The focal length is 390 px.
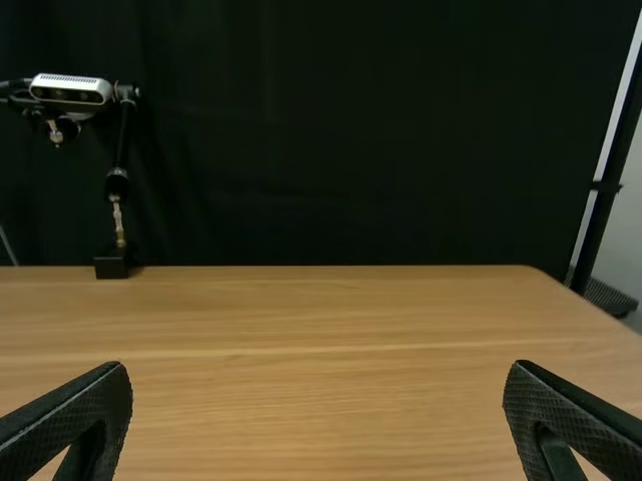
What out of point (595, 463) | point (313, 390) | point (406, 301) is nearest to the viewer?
point (595, 463)

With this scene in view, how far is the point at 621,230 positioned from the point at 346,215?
156.8 cm

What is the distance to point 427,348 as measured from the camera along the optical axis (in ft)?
1.48

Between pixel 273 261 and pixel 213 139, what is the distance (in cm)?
24.7

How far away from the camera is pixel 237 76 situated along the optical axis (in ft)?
2.08

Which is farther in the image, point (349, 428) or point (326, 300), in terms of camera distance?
point (326, 300)

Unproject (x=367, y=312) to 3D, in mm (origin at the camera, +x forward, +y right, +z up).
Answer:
(522, 71, -94)

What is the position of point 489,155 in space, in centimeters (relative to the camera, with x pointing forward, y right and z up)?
(72.6, 32.7, 16.2)

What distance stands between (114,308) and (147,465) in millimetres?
260

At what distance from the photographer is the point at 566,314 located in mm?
539

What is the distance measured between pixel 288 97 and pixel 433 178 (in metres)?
0.30

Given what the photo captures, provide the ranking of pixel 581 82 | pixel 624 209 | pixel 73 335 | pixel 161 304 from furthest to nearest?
pixel 624 209
pixel 581 82
pixel 161 304
pixel 73 335

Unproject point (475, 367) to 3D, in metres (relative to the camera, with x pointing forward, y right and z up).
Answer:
(0.422, 0.176, -0.136)

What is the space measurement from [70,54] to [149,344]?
48.2cm

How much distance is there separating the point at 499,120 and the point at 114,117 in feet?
2.19

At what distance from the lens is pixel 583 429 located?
0.07 m

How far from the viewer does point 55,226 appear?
0.68m

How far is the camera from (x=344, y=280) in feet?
2.01

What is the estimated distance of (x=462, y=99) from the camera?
68.6 centimetres

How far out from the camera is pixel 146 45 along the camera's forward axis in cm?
60.6

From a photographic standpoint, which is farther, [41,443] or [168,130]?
[168,130]

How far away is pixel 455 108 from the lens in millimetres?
690

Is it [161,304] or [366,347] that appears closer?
[366,347]
